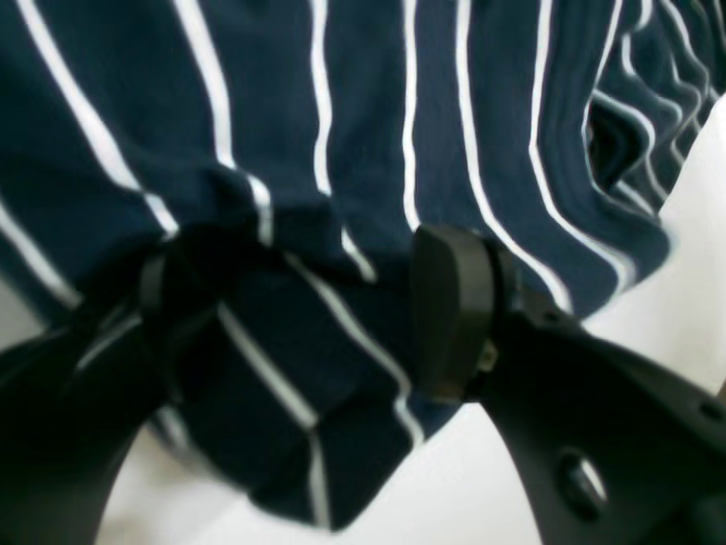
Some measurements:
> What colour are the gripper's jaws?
Black
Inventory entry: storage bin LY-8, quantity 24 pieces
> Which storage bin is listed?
LY-8
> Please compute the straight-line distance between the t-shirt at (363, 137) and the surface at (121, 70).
6.2 cm
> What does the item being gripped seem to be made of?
Soft woven or knitted fabric
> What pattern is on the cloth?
Striped
